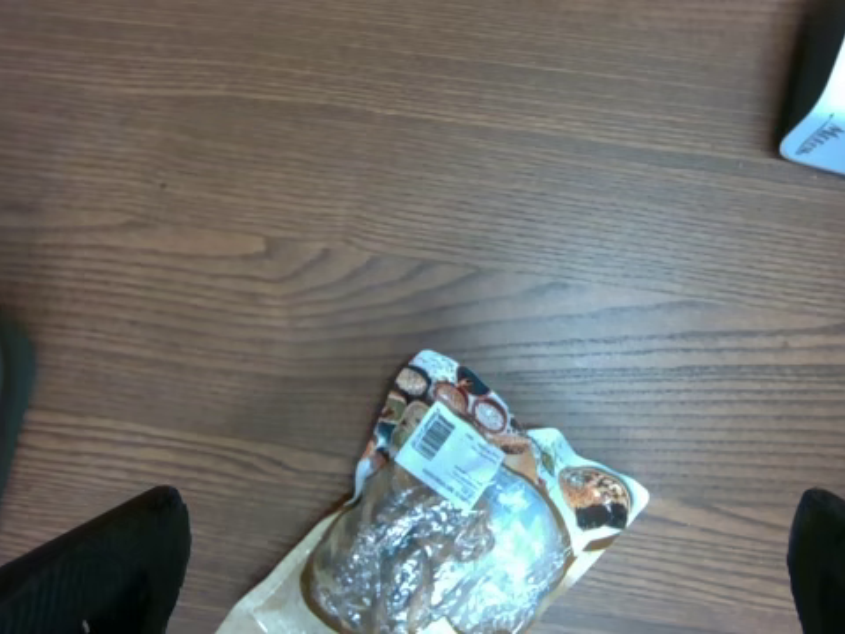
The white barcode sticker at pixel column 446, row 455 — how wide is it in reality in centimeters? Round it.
To grasp the white barcode sticker at pixel column 446, row 455, the gripper must open about 5 cm.
